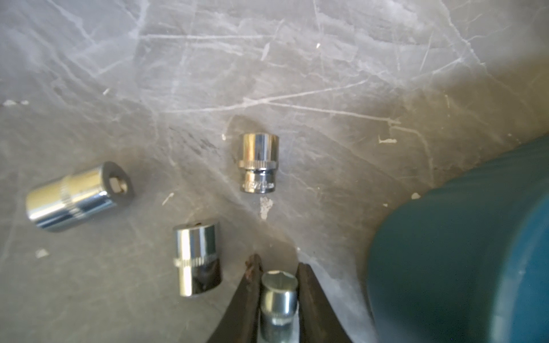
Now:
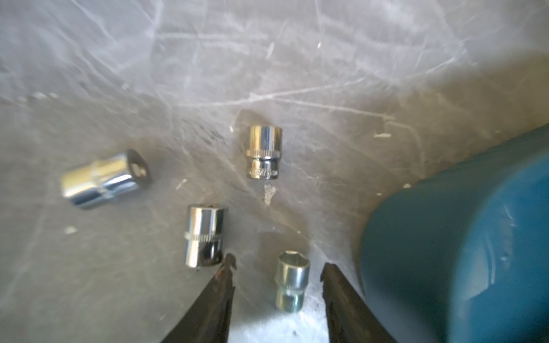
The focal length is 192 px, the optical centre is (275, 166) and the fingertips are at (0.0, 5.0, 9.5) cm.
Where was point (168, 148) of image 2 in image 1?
[154, 159]
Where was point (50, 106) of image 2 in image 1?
[20, 115]
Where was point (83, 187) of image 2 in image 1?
[52, 207]
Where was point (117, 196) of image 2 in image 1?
[92, 215]
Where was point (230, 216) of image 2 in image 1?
[223, 233]
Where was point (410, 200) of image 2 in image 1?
[420, 212]
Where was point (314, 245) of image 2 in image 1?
[315, 263]
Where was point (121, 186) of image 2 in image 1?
[96, 205]
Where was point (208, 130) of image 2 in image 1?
[198, 138]
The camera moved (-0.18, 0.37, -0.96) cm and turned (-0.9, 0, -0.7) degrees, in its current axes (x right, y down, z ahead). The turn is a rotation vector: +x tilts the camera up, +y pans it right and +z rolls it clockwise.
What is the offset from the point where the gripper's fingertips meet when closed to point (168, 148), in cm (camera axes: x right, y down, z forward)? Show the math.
In image 1: (154, 159)
Lens distortion: small
Corrected for the turn = (154, 159) rotated by (0.9, 0, 0.7) degrees = (154, 154)
Disparity in x = 154 - 168 = -14 px
Pixels from centre = 154 - 275 = -121 px
Depth = (focal length · move right - pixels from centre · move ahead) / disparity = (192 · (-0.18) - (-121) · (-0.96)) / (-14) = (-34.56 - 116.16) / (-14) = -150.72 / (-14) = 10.8 cm
Right of the camera = (x - centre x) · depth / focal length = (168 - 275) · 10.8 / 192 = -6.0 cm
Down from the camera = (y - centre y) · depth / focal length = (148 - 166) · 10.8 / 192 = -1.0 cm
Offset = (right, down, depth) - fingertips = (-6.0, -1.0, 10.8) - (0.0, 5.0, 9.5) = (-6.0, -6.0, 1.3) cm
Between the fingers? no
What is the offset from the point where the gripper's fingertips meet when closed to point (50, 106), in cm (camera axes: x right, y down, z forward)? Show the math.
In image 1: (20, 115)
Lens distortion: small
Corrected for the turn = (20, 115) rotated by (0.9, 0, 0.7) degrees = (20, 109)
Disparity in x = 20 - 50 = -30 px
Pixels from centre = 20 - 275 = -255 px
Depth = (focal length · move right - pixels from centre · move ahead) / disparity = (192 · (-0.18) - (-255) · (-0.96)) / (-30) = (-34.56 - 244.8) / (-30) = -279.36 / (-30) = 9.3 cm
Right of the camera ≈ -11.0 cm
Down from the camera ≈ -2.7 cm
Offset = (right, down, depth) - fingertips = (-11.0, -2.7, 9.3) - (0.0, 5.0, 9.5) = (-11.0, -7.7, -0.2) cm
Between the fingers? no
